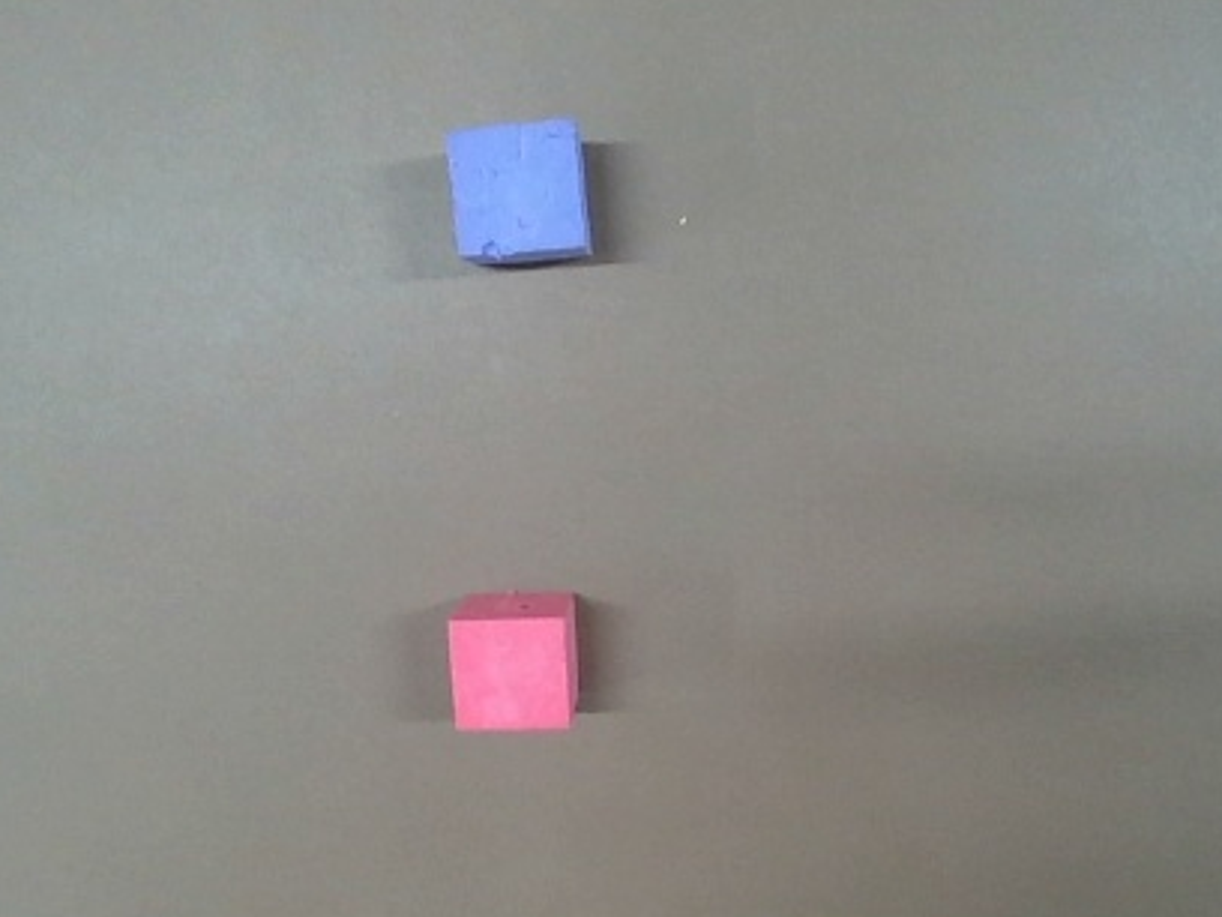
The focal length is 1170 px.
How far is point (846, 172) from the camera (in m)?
0.599
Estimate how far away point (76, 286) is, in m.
0.624
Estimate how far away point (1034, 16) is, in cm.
58.1
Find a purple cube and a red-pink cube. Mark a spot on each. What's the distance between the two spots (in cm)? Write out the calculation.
Purple cube: at (516, 175), depth ≈ 54.8 cm
Red-pink cube: at (510, 639), depth ≈ 59.5 cm
Gap in the image plane ≈ 22.2 cm
Depth gap = 59.5 - 54.8 = 4.7 cm
Total distance = sqrt(gap in the image plane^2 + depth gap^2) = sqrt(22.2^2 + 4.7^2) = 22.7 cm
